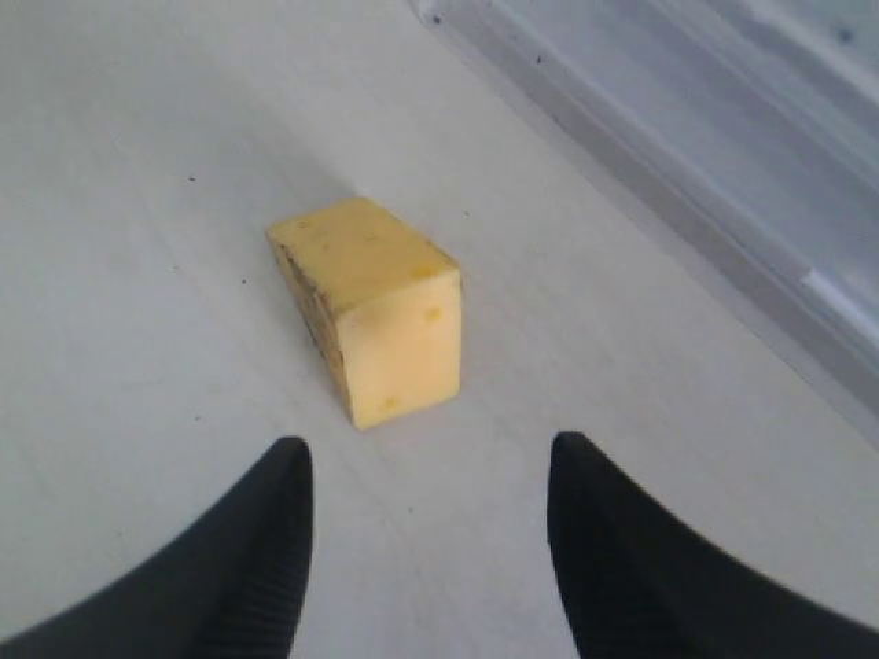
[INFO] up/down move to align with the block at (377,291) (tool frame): 0.020 m up
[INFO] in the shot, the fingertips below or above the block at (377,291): below
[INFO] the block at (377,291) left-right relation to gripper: left
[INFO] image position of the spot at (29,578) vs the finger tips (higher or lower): lower
